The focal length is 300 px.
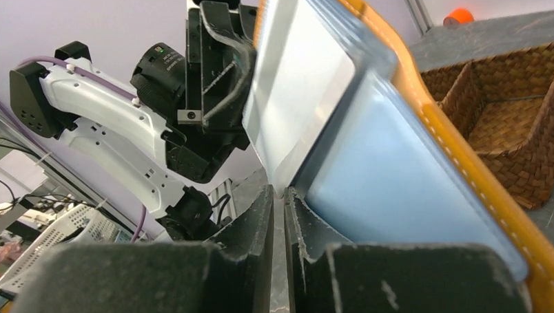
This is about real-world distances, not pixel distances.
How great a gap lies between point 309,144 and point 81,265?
92 millimetres

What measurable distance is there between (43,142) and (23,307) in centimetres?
88.1

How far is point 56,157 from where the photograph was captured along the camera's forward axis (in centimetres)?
73.8

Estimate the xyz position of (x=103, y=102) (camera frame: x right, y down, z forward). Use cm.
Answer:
(-21.2, -6.6, 36.4)

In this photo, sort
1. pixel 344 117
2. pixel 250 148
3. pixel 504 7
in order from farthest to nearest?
pixel 250 148
pixel 504 7
pixel 344 117

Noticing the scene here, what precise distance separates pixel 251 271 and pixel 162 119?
323 millimetres

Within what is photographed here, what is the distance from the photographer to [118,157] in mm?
460

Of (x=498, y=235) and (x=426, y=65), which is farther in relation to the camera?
(x=426, y=65)

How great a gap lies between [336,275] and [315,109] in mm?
81

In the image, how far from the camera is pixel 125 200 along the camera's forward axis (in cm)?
80.7

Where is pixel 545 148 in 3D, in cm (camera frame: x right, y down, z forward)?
(25.9, -0.7, 28.0)

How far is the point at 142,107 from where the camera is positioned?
0.359m

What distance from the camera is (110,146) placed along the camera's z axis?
0.454 m

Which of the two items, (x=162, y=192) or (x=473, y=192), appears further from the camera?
(x=162, y=192)

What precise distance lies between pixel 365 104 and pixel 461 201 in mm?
38

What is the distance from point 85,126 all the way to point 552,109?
57.0 centimetres

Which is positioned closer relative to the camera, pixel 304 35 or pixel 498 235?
pixel 498 235

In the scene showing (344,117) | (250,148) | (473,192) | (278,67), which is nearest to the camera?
(473,192)

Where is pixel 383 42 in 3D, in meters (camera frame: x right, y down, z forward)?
(0.032, -0.034, 0.088)

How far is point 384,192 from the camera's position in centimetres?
9.2

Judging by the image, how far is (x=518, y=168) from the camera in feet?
0.886

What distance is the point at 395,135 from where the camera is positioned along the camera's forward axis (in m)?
0.083

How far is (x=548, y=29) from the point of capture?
48.4 cm
